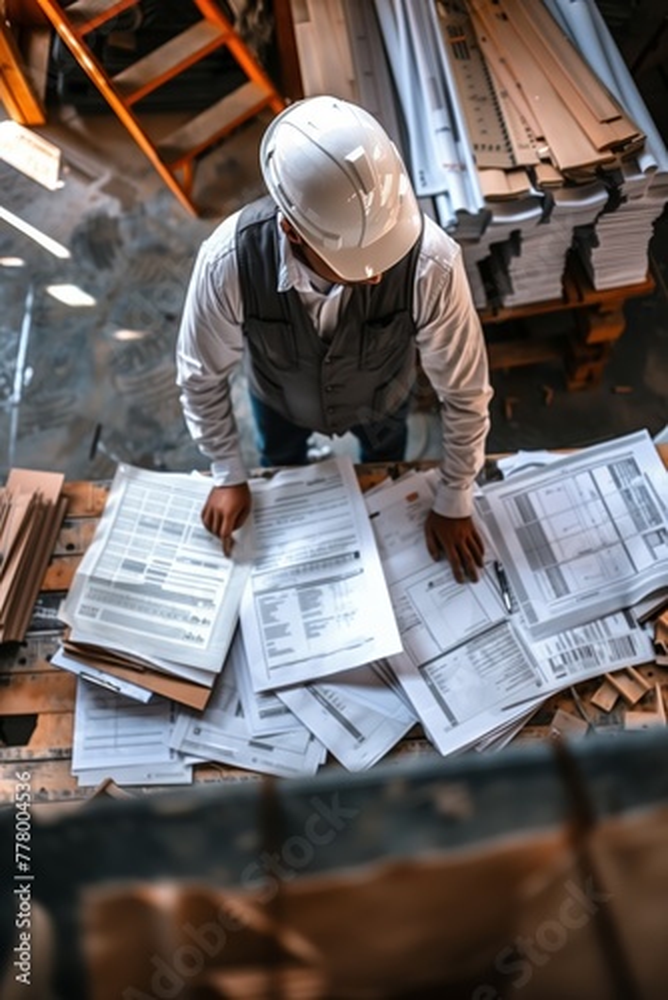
> How wide should I open the fingers to get around the stack of paper at (155, 591) in meters? A rough figure will do.
0.3 meters
> Is it the printed document at (449, 629) or the white hard hat that's larger?
the printed document
> What does the white long-sleeved shirt measure across in meters? A rough figure will do.
0.5 meters
> Width across the man, please. (Unit: meters) A rough figure will do.
0.5 meters
> Is the white hard hat's width under 0.4 meters?
yep
